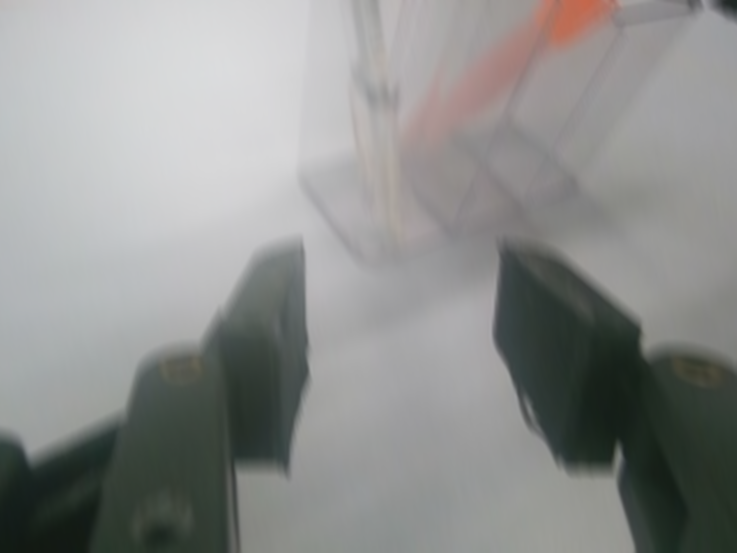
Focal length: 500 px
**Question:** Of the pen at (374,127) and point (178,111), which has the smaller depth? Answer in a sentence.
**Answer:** The nearer one is the pen at (374,127).

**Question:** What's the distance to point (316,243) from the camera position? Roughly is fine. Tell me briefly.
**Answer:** Approximately 194 mm.

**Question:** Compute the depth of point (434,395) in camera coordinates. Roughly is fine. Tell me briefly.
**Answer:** 163 mm, roughly.

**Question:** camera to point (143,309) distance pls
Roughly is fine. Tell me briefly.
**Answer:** Roughly 163 mm.

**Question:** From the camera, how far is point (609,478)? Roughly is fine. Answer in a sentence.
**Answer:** It's 156 mm away.

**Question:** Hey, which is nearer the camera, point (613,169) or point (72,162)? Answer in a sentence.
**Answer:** Point (72,162) is closer.

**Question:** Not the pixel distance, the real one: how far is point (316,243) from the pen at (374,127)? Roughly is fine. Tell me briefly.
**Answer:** About 50 mm apart.

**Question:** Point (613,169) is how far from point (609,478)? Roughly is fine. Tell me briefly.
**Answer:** About 165 mm apart.

